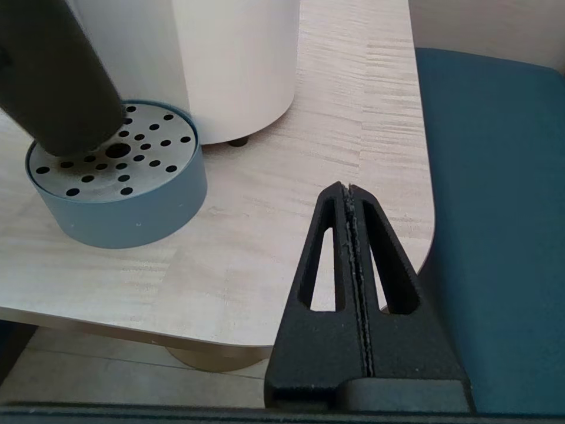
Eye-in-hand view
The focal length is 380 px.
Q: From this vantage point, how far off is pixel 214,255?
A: About 12 inches
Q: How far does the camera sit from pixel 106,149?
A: About 12 inches
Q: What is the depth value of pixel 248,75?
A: About 13 inches
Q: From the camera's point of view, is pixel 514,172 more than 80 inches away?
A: No
